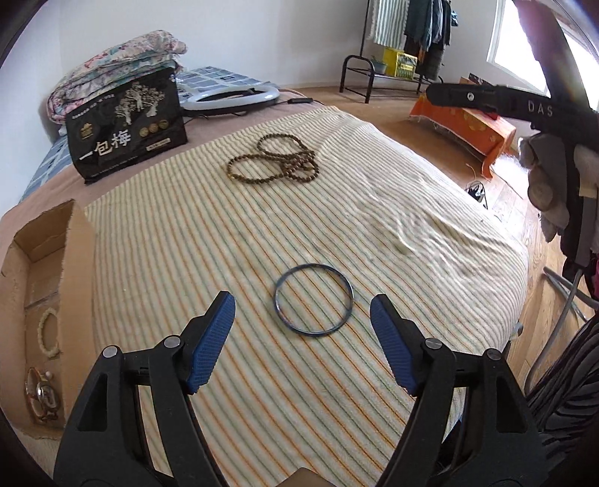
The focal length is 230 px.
Is the spot at pixel column 383, row 106 more in the foreground than the spot at pixel column 184, row 347? Yes or no?
=> no
Is the spot at pixel column 316, row 73 more in the foreground than the spot at pixel column 160, row 174? Yes or no?
=> no
Is the spot at pixel column 181, row 355 more in the foreground than the spot at pixel column 161, row 253? Yes or no?
=> yes
Does the gap between the lens and the spot at pixel column 270, row 208 exceed 10cm? Yes or no?
=> yes
How distant is the spot at pixel column 270, row 208 from the spot at pixel column 383, row 106?
=> 184.8cm
How much is the distance from the spot at pixel column 161, row 253 to the spot at pixel column 181, row 355?
=> 17.9cm
